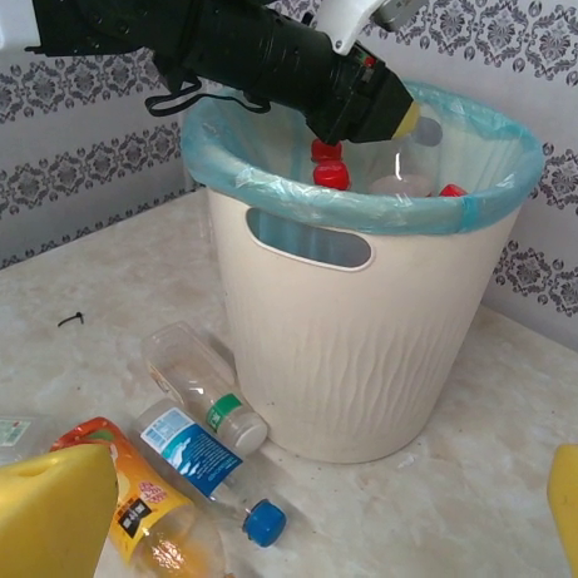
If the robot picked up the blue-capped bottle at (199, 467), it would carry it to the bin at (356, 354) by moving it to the right in the frame.
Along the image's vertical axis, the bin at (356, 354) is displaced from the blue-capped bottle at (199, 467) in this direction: up.
